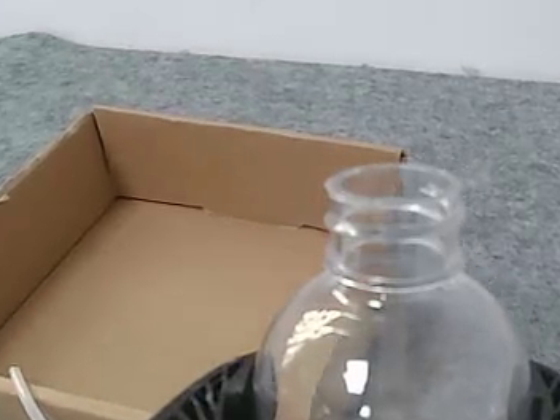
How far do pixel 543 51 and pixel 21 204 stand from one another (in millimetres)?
305

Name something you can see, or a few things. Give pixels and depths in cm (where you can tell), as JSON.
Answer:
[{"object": "clear bottle", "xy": [390, 277]}, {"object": "cardboard box", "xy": [196, 167], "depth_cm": 34.7}]

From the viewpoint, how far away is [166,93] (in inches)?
18.15

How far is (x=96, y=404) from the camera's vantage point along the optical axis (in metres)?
0.217

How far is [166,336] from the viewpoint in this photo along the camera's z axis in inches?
11.90

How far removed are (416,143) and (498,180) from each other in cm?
5.5

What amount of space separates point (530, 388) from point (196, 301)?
0.723 ft

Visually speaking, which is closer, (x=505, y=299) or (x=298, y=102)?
(x=505, y=299)

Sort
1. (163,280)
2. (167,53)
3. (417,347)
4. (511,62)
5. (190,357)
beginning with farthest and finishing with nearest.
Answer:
(167,53)
(511,62)
(163,280)
(190,357)
(417,347)

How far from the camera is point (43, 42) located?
526mm

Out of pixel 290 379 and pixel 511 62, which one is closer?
pixel 290 379

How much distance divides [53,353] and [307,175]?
128 mm

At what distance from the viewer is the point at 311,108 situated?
1.420 ft

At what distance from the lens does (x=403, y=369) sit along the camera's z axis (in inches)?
4.16

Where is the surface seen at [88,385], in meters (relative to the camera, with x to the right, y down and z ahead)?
(-0.073, 0.068, 0.288)

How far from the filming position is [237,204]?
0.351 metres

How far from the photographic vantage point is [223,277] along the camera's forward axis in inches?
12.81

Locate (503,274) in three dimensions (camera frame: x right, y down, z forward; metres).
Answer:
(0.099, 0.029, 0.310)
